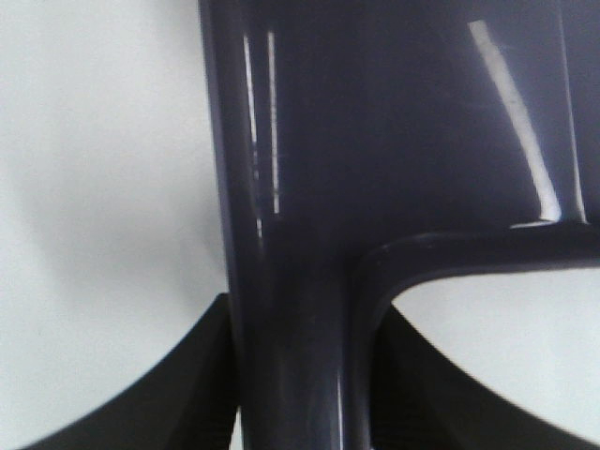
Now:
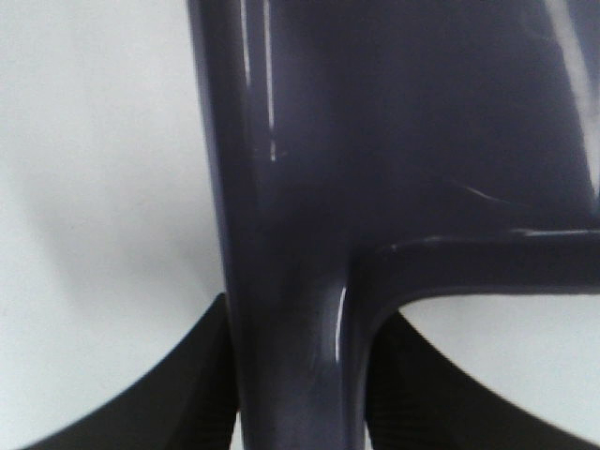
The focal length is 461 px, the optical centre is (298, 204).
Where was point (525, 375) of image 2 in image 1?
[500, 352]
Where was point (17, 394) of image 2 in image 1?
[36, 399]
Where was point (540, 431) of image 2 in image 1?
on the gripper
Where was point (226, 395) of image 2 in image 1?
on the gripper
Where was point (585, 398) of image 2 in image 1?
[548, 370]
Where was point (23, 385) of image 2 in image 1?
[44, 390]
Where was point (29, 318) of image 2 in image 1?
[58, 322]
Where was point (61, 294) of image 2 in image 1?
[93, 298]
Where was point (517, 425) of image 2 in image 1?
on the gripper
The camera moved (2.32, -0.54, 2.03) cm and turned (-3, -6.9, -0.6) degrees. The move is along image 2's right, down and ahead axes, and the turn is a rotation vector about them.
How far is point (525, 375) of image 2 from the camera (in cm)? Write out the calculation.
Match in image 1: (500, 352)
Lens distortion: small
Without the rotation = (500, 352) rotated by (3, 6.9, 0.6) degrees = (565, 337)
Parallax in x = 565 - 525 = 40 px
Pixels from centre = 565 - 298 = 267 px
Depth = (focal length * move right - pixels from centre * move ahead) / parallax = (461 * 2.32 - 267 * 2.03) / 40 = (1069.52 - 542.01) / 40 = 527.51 / 40 = 13.2 cm
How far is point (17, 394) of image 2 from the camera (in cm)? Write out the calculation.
Match in image 1: (36, 399)
Lens distortion: small
Without the rotation = (36, 399) rotated by (3, 6.9, 0.6) degrees = (108, 359)
Parallax in x = 108 - 17 = 91 px
Pixels from centre = 108 - 298 = -190 px
Depth = (focal length * move right - pixels from centre * move ahead) / parallax = (461 * 2.32 - (-190) * 2.03) / 91 = (1069.52 - (-385.7)) / 91 = 1455.22 / 91 = 16.0 cm
